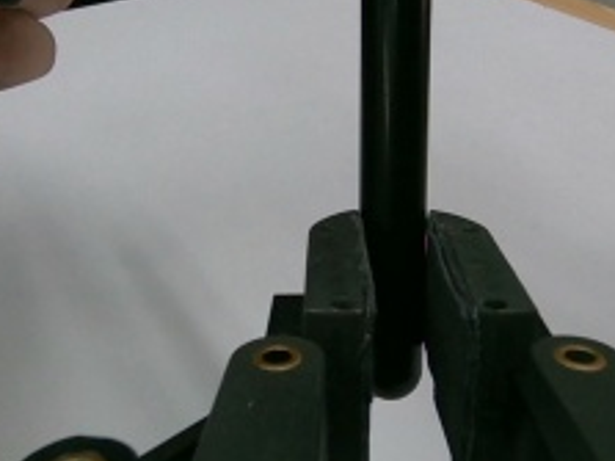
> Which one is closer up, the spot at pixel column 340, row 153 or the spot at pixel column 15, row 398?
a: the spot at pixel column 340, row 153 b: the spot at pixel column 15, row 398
b
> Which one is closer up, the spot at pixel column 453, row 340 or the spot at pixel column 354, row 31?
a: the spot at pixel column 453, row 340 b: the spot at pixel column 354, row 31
a
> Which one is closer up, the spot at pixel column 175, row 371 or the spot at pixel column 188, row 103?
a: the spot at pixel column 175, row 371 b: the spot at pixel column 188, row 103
a
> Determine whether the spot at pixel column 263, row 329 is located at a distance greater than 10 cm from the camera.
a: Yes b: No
a
